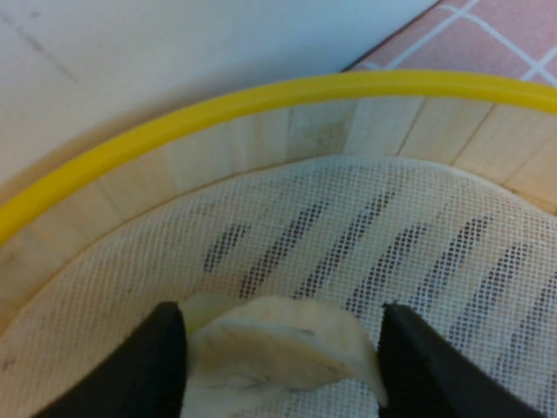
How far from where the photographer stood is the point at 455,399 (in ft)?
0.26

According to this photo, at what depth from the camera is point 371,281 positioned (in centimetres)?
14.1

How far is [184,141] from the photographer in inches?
5.11

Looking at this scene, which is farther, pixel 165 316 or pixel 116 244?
pixel 116 244

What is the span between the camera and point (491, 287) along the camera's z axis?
5.64 inches

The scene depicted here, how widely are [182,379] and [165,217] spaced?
0.04 metres

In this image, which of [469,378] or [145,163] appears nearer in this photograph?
[469,378]

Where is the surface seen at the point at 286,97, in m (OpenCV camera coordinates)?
(0.002, -0.028, 0.133)

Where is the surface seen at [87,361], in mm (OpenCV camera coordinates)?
(-46, 37, 125)

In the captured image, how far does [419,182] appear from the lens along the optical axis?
153 mm

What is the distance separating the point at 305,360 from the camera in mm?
112

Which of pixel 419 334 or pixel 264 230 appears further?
pixel 264 230

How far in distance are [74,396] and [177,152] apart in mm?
68

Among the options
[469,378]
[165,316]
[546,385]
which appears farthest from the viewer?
[546,385]

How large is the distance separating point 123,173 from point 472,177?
99mm

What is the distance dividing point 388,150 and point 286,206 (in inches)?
1.37

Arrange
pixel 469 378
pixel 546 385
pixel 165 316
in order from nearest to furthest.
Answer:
pixel 469 378
pixel 165 316
pixel 546 385

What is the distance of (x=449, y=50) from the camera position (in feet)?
0.67

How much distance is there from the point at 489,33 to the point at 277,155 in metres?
0.12

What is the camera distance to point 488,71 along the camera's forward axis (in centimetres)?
20.1

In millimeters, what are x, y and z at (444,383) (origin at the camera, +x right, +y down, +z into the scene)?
(26, 28, 84)

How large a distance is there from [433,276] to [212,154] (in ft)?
0.22

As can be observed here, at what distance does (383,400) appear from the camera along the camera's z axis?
112 mm
